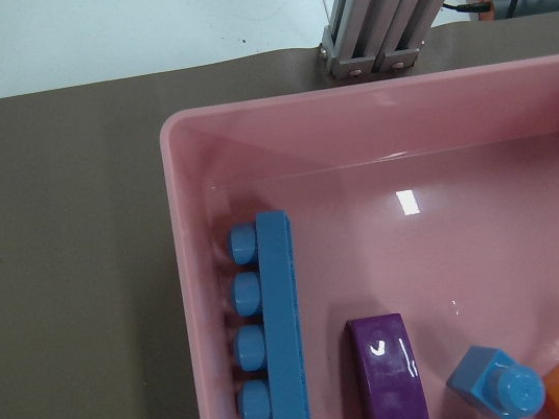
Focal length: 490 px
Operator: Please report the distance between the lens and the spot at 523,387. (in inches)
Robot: 10in.
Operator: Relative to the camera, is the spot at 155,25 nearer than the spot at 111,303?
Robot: No.
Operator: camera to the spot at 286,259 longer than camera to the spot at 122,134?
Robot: No.
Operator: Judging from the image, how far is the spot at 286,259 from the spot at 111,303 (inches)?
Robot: 5in.
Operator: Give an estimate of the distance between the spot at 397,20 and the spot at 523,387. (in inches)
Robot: 9in.
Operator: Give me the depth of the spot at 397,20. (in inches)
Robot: 12in.
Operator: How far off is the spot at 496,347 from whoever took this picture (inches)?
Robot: 12in.
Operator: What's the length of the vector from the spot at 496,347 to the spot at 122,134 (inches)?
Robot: 12in.
